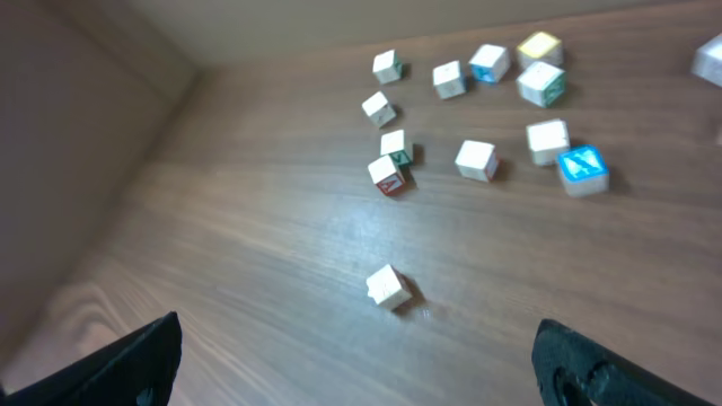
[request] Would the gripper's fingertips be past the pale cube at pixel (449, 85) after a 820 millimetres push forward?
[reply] yes
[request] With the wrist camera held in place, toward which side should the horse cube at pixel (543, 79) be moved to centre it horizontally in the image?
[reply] left
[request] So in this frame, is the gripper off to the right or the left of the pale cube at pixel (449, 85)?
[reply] left
